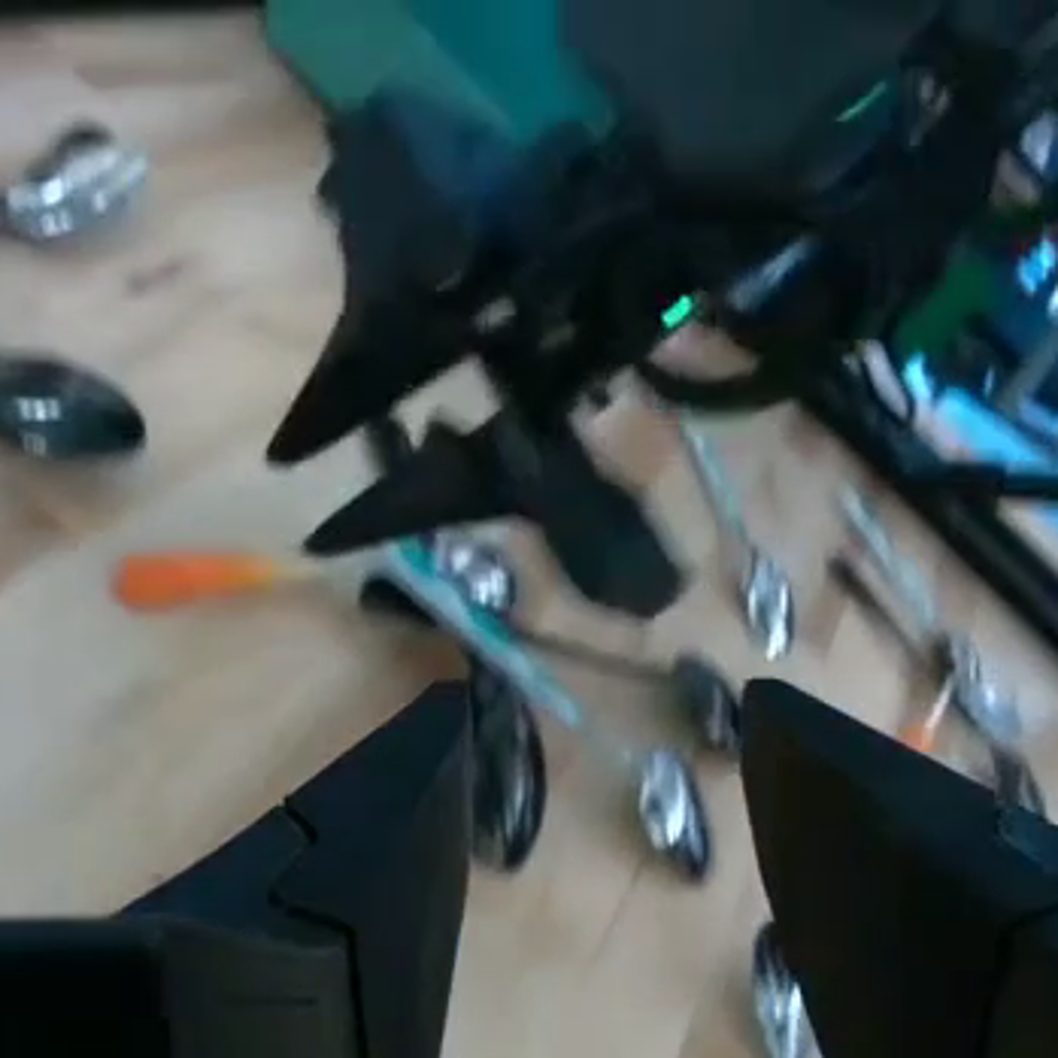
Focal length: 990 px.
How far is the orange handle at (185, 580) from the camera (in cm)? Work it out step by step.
Actual size ≈ 5.8 cm
Edges: (116, 580), (286, 580)
Size in pixels = 286 - 116 = 170 px
Depth = focal length × actual size / size in pixels = 990 × 5.8 / 170 = 33.8 cm
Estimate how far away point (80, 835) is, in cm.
26.5
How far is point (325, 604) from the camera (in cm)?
35.6
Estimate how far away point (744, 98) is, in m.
0.196
